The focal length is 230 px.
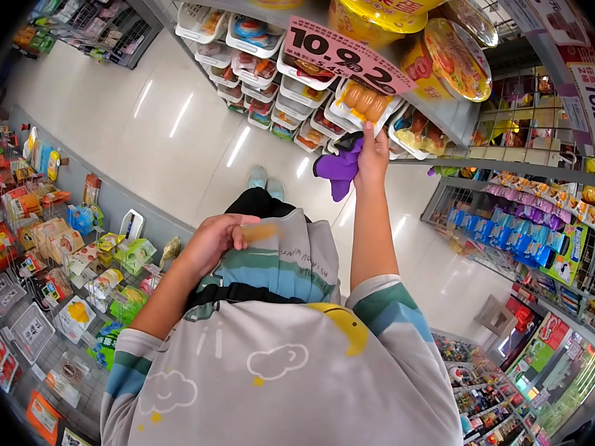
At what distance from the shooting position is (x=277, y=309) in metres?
0.273

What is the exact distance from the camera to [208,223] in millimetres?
358

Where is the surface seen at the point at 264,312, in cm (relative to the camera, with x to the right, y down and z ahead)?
(-4.3, 11.3, 27.1)

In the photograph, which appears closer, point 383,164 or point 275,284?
point 275,284

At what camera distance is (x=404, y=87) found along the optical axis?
0.284 m

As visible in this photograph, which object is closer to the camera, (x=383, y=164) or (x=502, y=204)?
(x=383, y=164)

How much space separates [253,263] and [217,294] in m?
0.080

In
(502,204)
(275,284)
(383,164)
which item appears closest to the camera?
(275,284)

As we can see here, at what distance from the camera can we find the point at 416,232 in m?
1.598

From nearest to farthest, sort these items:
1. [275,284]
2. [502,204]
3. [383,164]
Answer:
[275,284] < [383,164] < [502,204]

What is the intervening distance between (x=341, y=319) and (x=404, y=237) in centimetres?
163.4

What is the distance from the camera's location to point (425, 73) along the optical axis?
0.814 feet

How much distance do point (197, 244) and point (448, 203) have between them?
63.50 inches

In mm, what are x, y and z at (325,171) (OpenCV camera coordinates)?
(57, -106, 454)

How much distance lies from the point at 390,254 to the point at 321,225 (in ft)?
0.627

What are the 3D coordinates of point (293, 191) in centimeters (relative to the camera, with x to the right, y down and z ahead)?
(-2.6, -19.1, 138.4)

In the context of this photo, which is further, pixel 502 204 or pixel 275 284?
pixel 502 204

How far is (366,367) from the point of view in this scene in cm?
21.2

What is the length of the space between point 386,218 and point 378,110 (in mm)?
215

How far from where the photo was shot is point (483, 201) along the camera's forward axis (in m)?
1.087

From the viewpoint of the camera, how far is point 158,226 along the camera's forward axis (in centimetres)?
120.8

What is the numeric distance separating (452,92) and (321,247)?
1.235 feet

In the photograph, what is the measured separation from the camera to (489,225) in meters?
0.861
